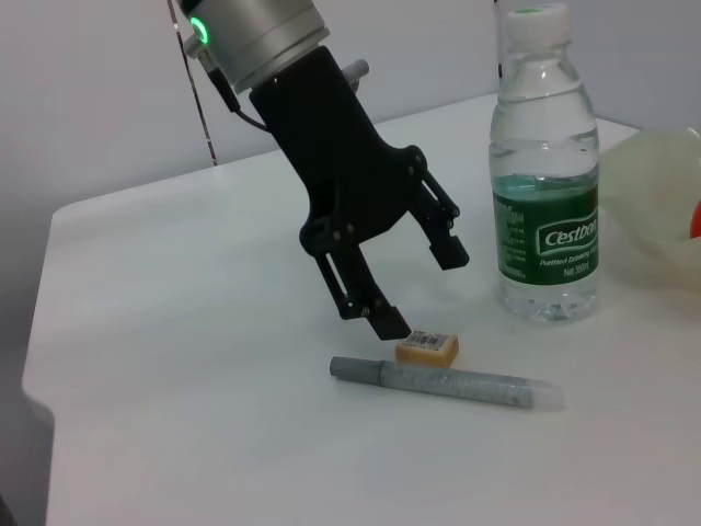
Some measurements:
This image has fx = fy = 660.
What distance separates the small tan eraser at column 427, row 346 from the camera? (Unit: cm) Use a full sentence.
Along the camera's viewing axis, the small tan eraser at column 427, row 346 is 38.9 cm out.
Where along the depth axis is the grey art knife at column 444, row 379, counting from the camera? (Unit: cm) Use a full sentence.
The depth of the grey art knife at column 444, row 379 is 36.5 cm.
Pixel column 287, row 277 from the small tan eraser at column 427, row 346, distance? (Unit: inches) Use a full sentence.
The direct distance between pixel column 287, row 277 and the small tan eraser at column 427, row 346 works out to 7.0 in.
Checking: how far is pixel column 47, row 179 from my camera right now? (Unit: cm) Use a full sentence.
Pixel column 47, row 179 appears at a camera distance of 79.4 cm.
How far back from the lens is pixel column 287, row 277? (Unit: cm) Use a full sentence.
Seen from the camera, pixel column 287, row 277 lies at a depth of 53.2 cm.
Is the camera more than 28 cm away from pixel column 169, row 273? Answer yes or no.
Yes
